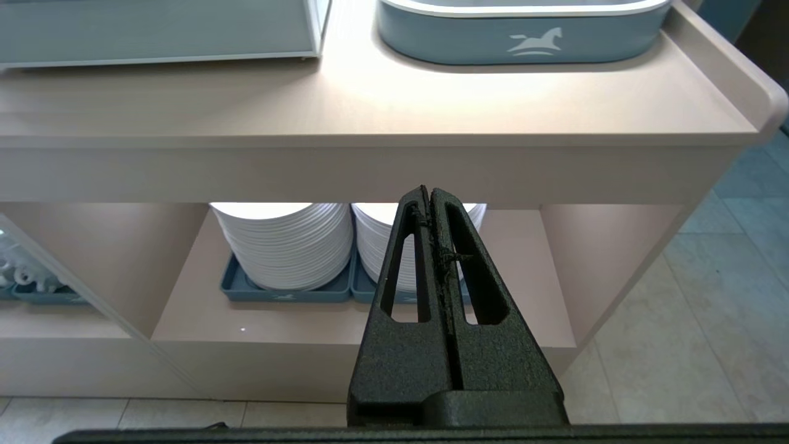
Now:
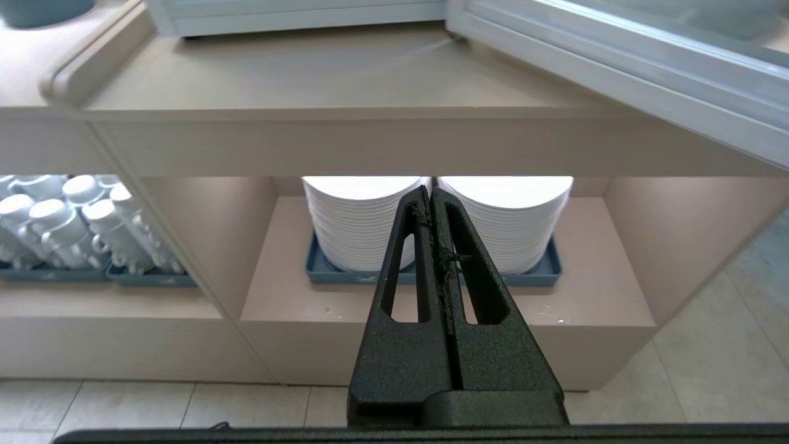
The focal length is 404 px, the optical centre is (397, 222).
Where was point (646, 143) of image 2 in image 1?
[509, 174]
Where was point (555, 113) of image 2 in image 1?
[400, 144]
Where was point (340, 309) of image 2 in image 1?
[261, 326]
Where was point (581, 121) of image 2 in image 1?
[432, 152]
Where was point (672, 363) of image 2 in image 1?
[616, 376]
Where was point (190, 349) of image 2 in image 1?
[111, 367]
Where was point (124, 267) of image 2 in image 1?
[33, 285]
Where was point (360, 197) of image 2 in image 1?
[262, 217]
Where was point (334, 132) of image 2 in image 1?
[174, 162]
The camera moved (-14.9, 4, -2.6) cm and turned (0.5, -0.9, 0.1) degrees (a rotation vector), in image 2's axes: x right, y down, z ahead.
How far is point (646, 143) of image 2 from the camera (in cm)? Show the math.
In image 1: (509, 174)
Lens distortion: small
Without the rotation = (509, 174) rotated by (-0.5, 0.9, -0.1) degrees = (516, 177)
Parallax in x = 516 − 646 = -130 px
Pixels from centre = 516 − 397 = 119 px
Depth = (focal length × move right − pixels from centre × move ahead) / parallax = (404 × (-14.9) − 119 × (-2.6)) / (-130) = (-6019.6 − (-309.4)) / (-130) = -5710.2 / (-130) = 43.9 cm
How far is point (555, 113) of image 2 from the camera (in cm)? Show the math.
In image 1: (400, 144)
Lens distortion: small
Without the rotation = (400, 144) rotated by (-0.5, 0.9, -0.1) degrees = (406, 148)
Parallax in x = 406 − 555 = -149 px
Pixels from centre = 406 − 397 = 9 px
Depth = (focal length × move right − pixels from centre × move ahead) / parallax = (404 × (-14.9) − 9 × (-2.6)) / (-149) = (-6019.6 − (-23.4)) / (-149) = -5996.2 / (-149) = 40.2 cm
